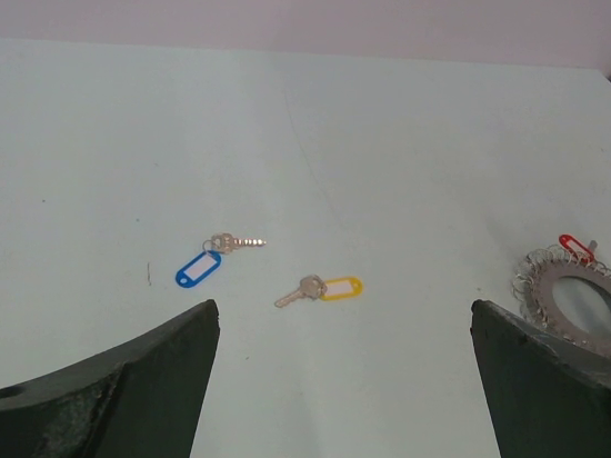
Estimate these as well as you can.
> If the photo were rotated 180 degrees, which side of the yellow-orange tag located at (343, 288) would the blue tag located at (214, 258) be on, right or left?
Right.
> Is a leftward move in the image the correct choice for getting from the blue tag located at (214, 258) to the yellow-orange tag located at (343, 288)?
No.
